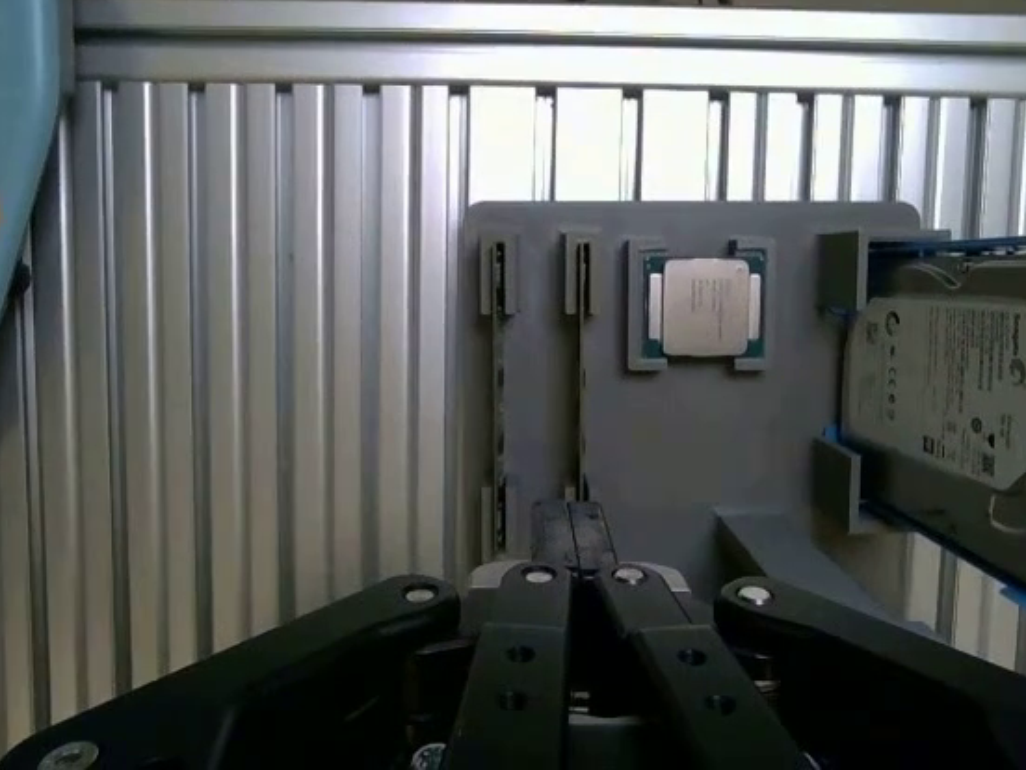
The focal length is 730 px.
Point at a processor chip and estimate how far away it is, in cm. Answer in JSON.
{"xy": [705, 291], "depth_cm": 31.8}
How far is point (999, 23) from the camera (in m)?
0.330
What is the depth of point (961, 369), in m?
0.245
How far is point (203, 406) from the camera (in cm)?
34.3
